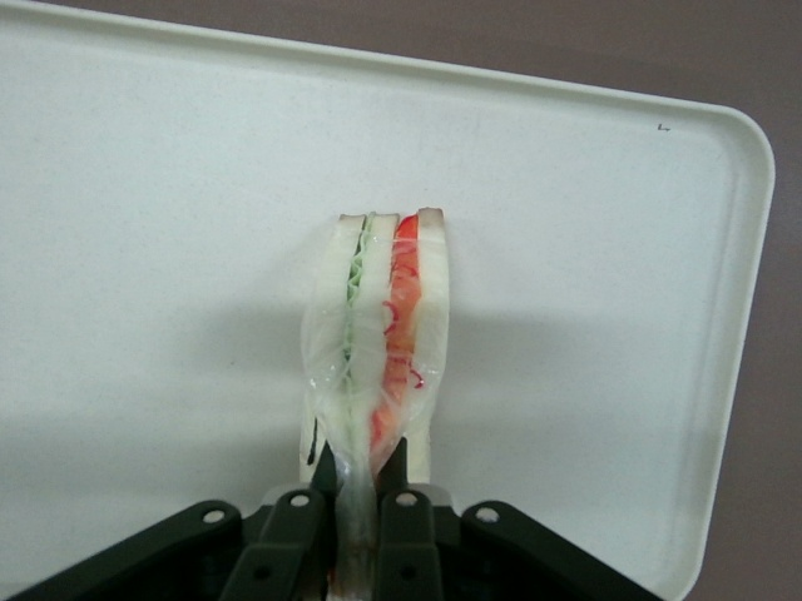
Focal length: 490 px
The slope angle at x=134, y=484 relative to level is 1 degree.
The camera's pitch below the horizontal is 81 degrees.
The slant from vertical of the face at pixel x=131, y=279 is 90 degrees.
